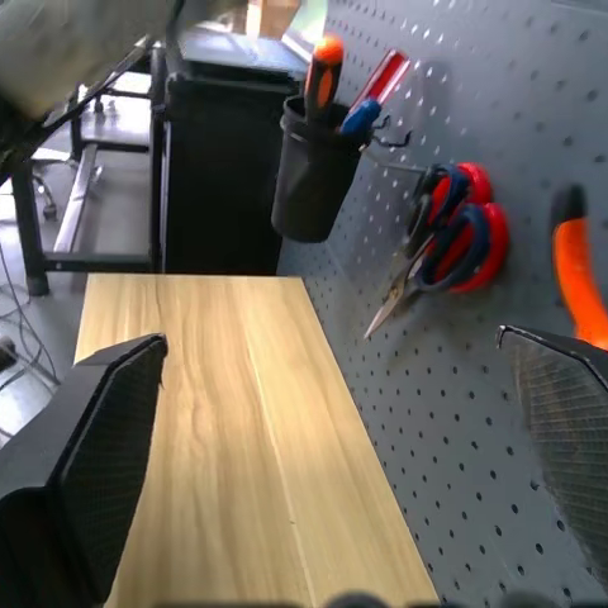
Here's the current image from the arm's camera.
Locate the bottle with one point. No bottle in view, so I can't say.
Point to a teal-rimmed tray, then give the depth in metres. I don't see any teal-rimmed tray in this image.
